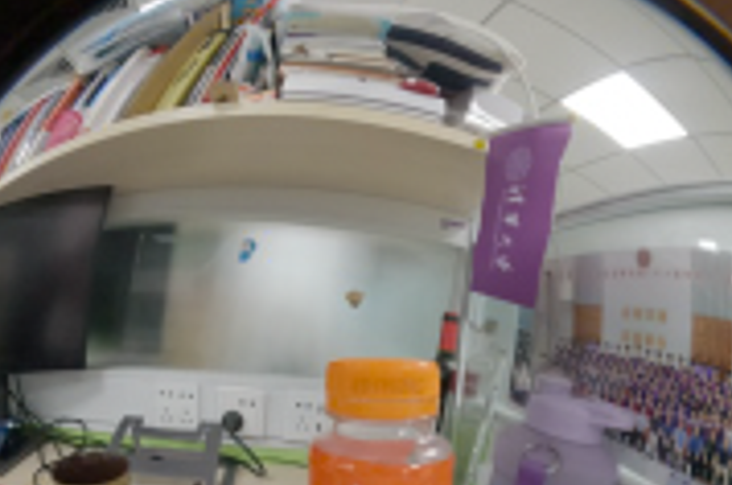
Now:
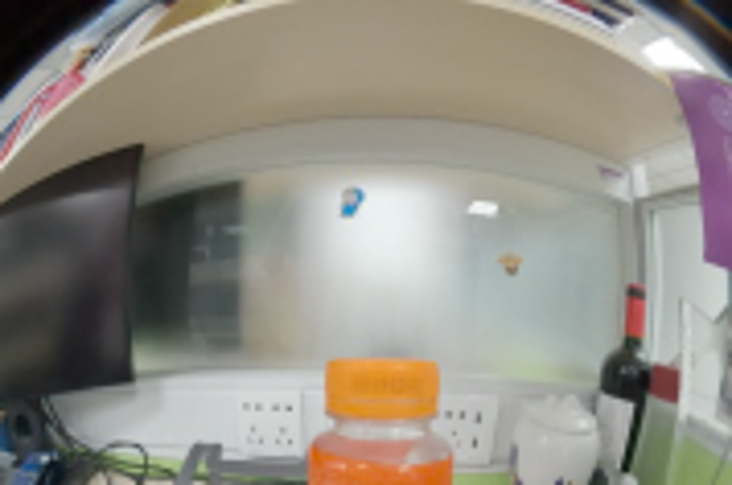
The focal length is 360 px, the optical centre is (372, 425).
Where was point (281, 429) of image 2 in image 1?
[186, 412]
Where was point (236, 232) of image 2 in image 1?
[167, 262]
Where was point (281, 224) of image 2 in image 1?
[198, 262]
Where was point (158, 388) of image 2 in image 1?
[100, 375]
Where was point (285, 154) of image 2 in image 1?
[208, 209]
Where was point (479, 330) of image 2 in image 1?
[328, 346]
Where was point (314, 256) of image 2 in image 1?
[218, 288]
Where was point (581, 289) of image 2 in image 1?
[413, 317]
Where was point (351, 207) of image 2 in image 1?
[245, 254]
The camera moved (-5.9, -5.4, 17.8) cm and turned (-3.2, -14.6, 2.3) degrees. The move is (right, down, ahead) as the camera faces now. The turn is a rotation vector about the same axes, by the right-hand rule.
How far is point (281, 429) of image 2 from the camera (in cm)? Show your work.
Match in image 1: (186, 412)
Lens distortion: too large to triangulate
Estimated depth ≈ 43.7 cm
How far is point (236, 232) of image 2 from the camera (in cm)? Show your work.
Match in image 1: (167, 262)
Lens distortion: too large to triangulate
Estimated depth ≈ 38.1 cm
